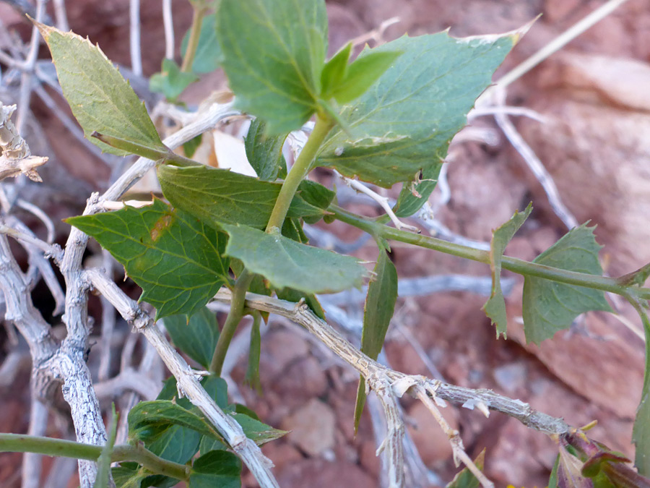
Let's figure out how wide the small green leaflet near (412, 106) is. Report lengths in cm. 1.9 cm
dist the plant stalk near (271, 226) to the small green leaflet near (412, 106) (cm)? 2.8 cm
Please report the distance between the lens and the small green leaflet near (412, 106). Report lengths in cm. 9.0 cm
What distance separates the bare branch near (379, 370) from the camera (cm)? 9.0 cm
